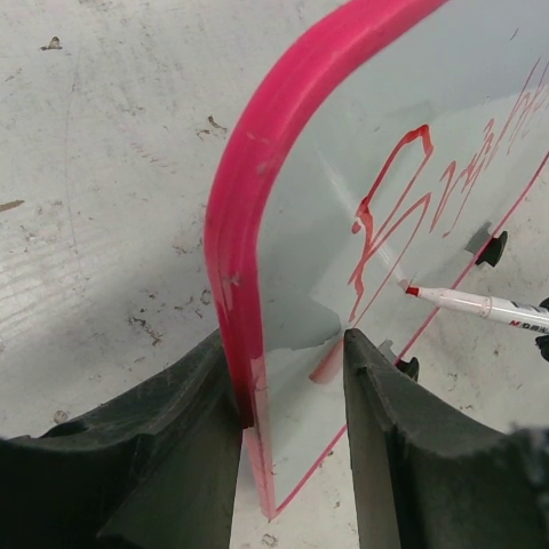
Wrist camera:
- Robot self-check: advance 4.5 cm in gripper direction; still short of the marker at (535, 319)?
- No.
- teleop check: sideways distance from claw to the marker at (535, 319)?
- Right 0.095 m.
